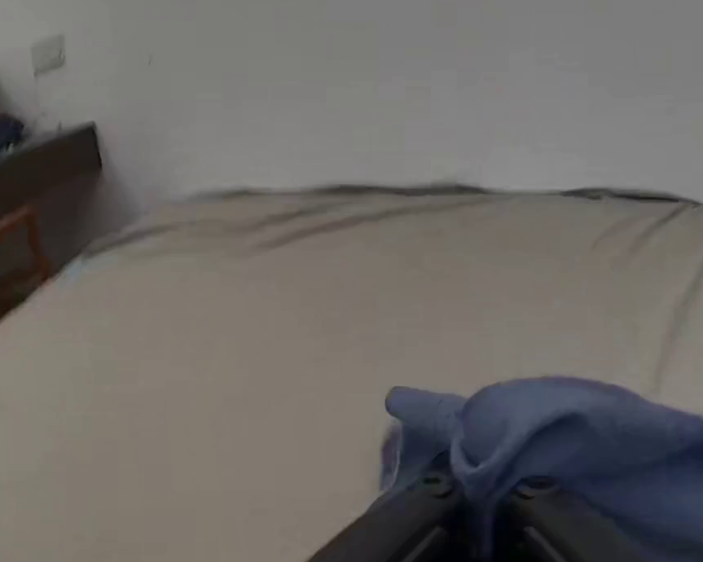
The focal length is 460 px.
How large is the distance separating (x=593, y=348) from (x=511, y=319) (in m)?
0.115

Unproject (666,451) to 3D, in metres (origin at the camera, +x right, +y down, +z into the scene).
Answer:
(0.091, 0.054, 0.111)

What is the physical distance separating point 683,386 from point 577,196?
0.668 metres

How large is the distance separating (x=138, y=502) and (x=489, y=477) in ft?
1.329

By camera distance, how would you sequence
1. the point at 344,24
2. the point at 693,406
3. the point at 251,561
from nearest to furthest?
1. the point at 251,561
2. the point at 693,406
3. the point at 344,24

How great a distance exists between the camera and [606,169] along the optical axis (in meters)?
0.939

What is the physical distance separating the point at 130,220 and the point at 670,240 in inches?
57.15

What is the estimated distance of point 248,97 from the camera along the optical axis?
1094 mm

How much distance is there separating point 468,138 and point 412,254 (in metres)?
0.393

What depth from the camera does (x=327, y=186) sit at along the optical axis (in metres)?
1.150

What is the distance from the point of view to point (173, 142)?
1210mm

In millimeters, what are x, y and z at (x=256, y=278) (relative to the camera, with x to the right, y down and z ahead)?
(-158, -4, 761)

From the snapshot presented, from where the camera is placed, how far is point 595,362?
0.466 m

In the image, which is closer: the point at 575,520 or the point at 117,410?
the point at 575,520

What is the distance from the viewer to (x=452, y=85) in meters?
0.953

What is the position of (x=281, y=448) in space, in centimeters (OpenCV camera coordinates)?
(-7.3, 15.9, 43.2)

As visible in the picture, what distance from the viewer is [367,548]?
7.5 cm

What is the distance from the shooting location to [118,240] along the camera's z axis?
3.279ft

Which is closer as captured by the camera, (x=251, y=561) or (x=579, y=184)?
(x=251, y=561)

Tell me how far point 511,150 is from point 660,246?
0.421 meters

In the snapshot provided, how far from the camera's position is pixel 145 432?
468 millimetres

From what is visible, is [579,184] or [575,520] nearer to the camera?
[575,520]

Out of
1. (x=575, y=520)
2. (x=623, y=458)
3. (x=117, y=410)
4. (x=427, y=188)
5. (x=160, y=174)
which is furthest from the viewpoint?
(x=160, y=174)
